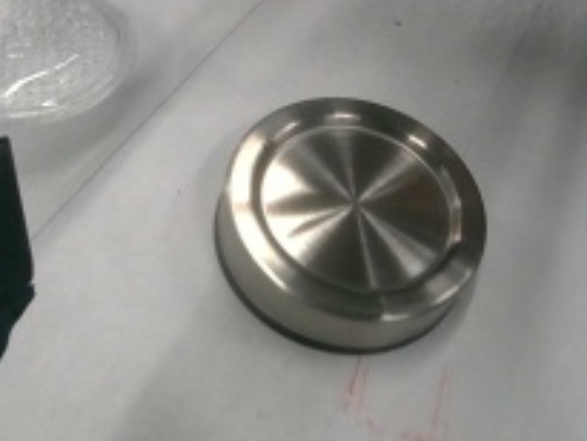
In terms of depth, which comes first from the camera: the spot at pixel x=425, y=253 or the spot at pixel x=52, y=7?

Looks like the spot at pixel x=425, y=253.

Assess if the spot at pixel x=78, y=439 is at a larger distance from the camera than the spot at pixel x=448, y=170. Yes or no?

no

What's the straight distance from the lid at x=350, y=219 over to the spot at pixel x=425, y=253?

Somewhere around 2.1 cm.

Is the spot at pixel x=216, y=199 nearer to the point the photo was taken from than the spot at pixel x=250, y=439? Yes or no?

no

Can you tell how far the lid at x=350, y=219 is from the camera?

The camera is 16.0 cm from the lid at x=350, y=219.

